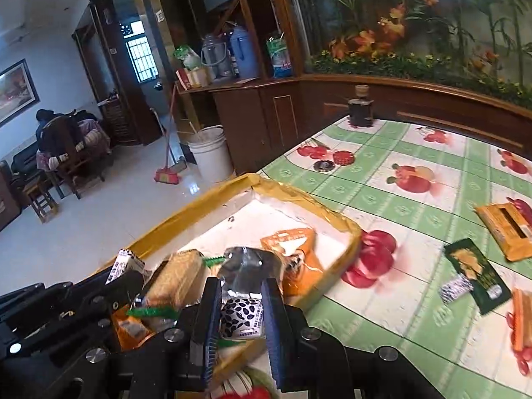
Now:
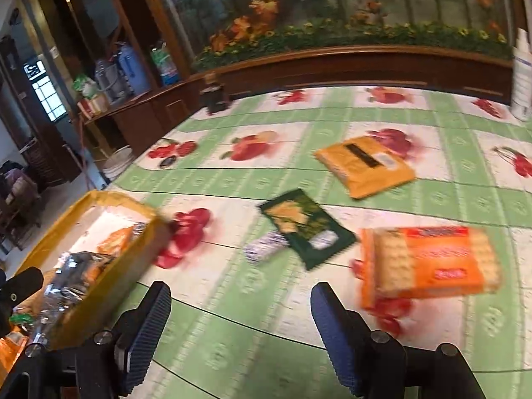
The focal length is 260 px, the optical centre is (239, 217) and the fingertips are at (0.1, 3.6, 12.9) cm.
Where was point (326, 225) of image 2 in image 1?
[494, 278]
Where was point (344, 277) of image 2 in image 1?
[502, 325]
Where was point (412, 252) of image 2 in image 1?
out of view
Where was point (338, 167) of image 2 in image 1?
[498, 229]
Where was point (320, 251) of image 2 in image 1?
[492, 301]
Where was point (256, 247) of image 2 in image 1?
[454, 288]
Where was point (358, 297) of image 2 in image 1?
[509, 342]
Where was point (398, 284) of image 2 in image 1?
out of view
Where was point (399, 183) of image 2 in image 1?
out of view
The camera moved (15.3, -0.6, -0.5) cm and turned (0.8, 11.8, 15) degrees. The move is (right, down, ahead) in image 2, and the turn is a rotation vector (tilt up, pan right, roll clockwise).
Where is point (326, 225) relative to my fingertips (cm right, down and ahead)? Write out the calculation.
Same point in image 1: (494, 278)
Lens distortion: too large to triangulate
Depth: about 21.1 cm
Right of the camera: about 7.4 cm
Down from the camera: about 0.6 cm
Offset = (right, down, depth) - fingertips = (7.4, 0.6, 21.1) - (0.1, 3.6, 12.9) = (7.3, -3.0, 8.2) cm
Is that point where the fingertips would close? no
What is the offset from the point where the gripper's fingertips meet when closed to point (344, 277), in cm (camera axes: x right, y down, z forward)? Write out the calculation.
Same point in image 1: (502, 325)
Lens distortion: too large to triangulate
Depth: about 18.1 cm
Right of the camera: about 7.9 cm
Down from the camera: about 4.5 cm
Offset = (right, down, depth) - fingertips = (7.9, 4.5, 18.1) - (0.1, 3.6, 12.9) = (7.8, 0.9, 5.2) cm
Is that point where the fingertips would close? no
